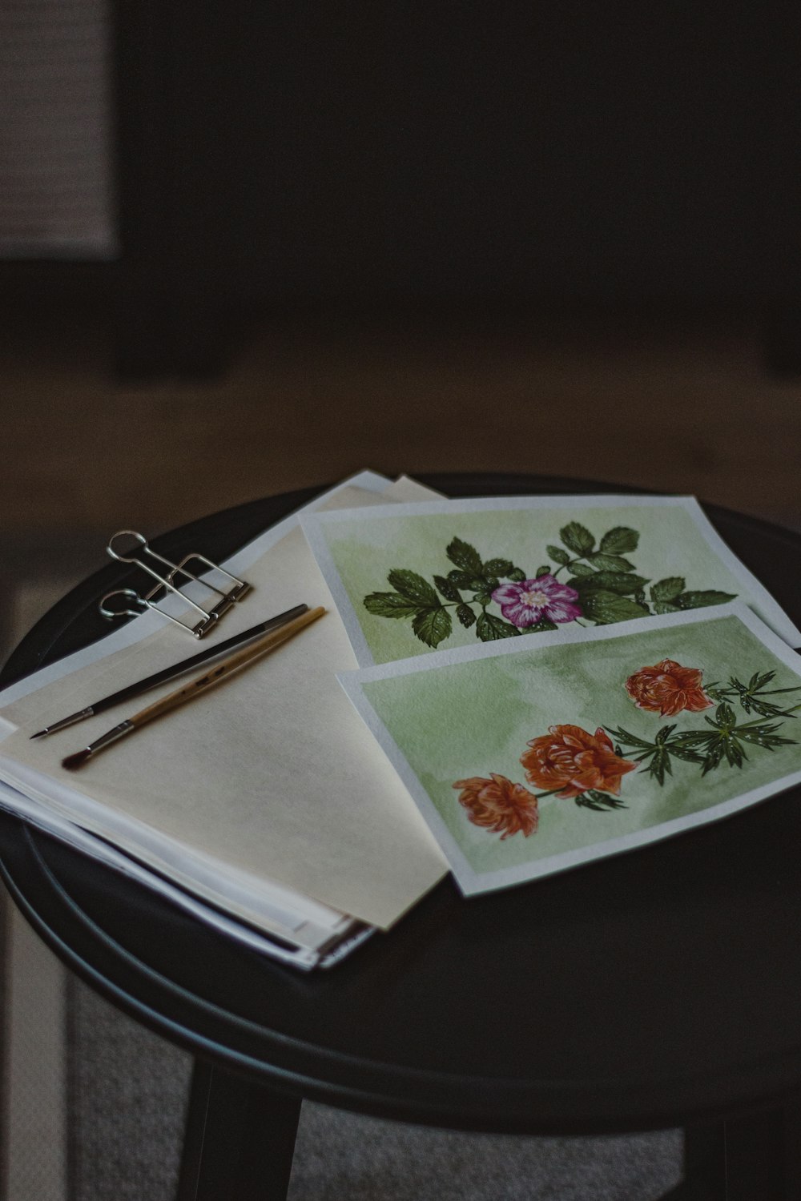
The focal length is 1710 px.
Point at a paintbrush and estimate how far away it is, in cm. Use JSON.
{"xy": [173, 672], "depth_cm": 87.3}
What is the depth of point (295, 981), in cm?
74.0
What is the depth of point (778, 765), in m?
0.848
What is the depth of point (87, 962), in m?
0.745
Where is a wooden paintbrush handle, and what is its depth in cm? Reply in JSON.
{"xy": [225, 669], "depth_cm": 88.0}
